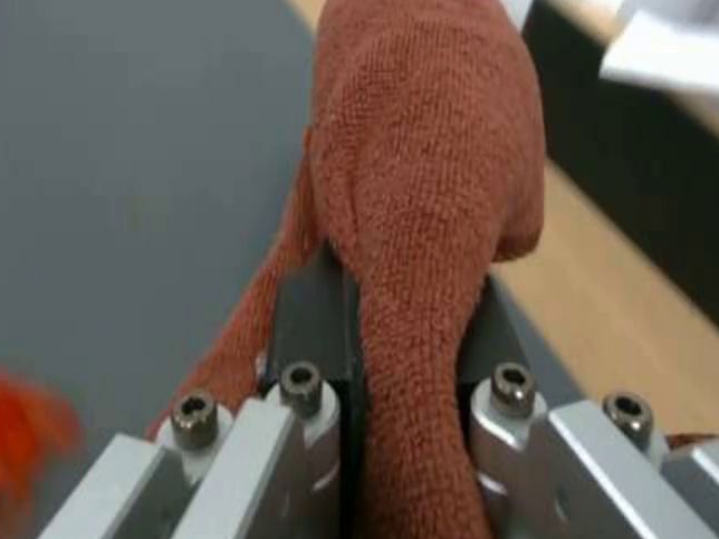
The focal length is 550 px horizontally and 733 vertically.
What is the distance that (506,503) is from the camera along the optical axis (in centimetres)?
8.9

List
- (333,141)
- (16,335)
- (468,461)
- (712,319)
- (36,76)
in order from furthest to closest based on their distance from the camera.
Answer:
(712,319)
(36,76)
(16,335)
(333,141)
(468,461)

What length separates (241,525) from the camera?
6.4 cm

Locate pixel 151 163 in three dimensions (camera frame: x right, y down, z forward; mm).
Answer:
(-99, -38, 254)

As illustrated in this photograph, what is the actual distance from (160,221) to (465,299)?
17.1cm

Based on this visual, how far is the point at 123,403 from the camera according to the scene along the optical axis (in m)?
0.179

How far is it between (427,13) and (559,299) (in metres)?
0.218

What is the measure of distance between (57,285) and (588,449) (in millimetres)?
188

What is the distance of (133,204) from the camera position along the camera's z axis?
0.767 ft

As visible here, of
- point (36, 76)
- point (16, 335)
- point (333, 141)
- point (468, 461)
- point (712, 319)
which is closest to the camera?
point (468, 461)

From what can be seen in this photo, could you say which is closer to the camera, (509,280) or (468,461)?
(468,461)

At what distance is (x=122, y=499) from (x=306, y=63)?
1.082 ft

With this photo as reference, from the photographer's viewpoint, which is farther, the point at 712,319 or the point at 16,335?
the point at 712,319

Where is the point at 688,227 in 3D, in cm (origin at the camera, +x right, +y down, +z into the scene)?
(20.9, -2.1, 35.8)

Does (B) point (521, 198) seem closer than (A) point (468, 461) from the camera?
No

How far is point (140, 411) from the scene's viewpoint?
0.179m

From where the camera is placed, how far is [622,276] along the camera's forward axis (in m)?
0.356

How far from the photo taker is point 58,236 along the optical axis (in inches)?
8.22

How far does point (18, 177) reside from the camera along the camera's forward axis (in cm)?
21.9

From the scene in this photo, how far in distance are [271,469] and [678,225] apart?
0.366 meters

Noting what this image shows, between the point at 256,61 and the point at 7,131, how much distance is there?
0.515ft

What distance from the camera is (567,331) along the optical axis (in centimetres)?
29.7

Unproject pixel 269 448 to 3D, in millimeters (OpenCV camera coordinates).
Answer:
(-12, 18, 74)
